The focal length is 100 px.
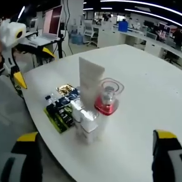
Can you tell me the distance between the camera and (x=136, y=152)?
0.666 ft

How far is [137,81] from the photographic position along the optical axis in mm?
449

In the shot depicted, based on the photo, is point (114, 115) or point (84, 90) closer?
point (84, 90)

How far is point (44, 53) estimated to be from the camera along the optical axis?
25.6 centimetres

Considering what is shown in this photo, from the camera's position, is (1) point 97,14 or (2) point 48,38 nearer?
(2) point 48,38

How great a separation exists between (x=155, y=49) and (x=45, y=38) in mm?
2178

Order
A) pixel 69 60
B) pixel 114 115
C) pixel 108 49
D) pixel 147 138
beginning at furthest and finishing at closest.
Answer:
pixel 108 49 > pixel 69 60 > pixel 114 115 > pixel 147 138

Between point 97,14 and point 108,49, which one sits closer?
point 108,49

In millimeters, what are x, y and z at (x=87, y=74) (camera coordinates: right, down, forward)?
(-7, -30, 173)

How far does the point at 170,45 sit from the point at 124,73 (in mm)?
3285

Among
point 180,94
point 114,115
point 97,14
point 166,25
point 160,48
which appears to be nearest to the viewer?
point 114,115

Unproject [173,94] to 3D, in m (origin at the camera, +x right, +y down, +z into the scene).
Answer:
(0.429, 0.022, 0.382)

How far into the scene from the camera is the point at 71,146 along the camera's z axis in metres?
0.220

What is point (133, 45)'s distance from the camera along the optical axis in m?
2.952

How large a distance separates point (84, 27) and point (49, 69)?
10.863ft

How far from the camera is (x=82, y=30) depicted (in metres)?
3.069

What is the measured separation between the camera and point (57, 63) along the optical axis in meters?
0.560

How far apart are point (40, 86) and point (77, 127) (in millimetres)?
288

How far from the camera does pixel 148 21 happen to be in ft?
10.799

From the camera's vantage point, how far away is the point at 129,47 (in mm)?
959

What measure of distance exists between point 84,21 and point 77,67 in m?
3.372

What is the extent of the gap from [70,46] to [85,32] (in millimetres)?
766

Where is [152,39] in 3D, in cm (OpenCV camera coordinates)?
(185.8, -157.1, 225.6)
